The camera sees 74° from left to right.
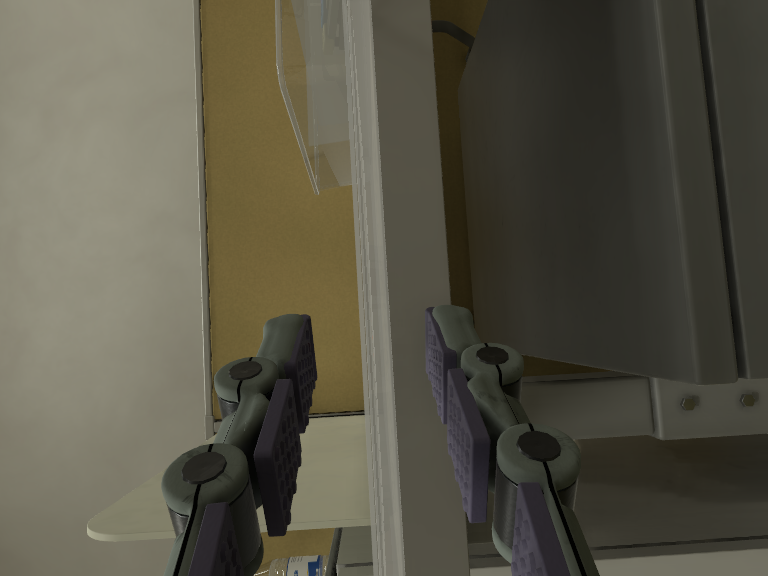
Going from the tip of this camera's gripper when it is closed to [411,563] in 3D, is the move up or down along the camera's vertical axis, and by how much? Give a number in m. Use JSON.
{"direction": "down", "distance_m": 0.077}

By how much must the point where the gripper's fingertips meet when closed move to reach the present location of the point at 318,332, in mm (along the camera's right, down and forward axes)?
(-115, 56, 774)

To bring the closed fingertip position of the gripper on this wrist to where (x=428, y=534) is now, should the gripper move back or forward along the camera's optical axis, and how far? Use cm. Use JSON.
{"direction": "forward", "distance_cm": 4.8}

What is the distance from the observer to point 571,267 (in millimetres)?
394

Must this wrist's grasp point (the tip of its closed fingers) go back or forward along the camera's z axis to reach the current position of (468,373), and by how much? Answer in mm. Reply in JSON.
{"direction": "back", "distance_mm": 19}

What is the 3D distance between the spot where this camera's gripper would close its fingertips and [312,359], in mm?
20

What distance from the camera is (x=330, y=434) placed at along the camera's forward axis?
0.72 metres

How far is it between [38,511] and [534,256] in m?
1.80

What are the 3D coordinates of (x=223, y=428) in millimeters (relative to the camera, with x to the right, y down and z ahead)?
(-35, 31, 112)

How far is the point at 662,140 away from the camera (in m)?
0.26

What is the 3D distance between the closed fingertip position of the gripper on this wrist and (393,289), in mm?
60

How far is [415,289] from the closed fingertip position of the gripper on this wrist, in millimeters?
62

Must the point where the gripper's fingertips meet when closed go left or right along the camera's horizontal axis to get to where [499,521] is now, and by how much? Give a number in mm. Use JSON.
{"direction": "right", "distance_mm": 26}

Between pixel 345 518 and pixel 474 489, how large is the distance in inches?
12.97

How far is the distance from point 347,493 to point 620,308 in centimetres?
28.5

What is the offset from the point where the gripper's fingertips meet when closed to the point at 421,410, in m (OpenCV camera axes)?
(0.018, 0.022, 0.052)

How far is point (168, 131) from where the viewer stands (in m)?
1.69

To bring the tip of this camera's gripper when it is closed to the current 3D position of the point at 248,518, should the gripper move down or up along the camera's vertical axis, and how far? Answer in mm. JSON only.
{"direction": "down", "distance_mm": 18}

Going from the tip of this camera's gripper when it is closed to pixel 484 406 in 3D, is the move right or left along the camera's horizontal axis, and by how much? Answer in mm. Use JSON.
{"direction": "right", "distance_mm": 25}

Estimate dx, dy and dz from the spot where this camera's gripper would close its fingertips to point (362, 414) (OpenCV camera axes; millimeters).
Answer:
(-35, 202, 764)
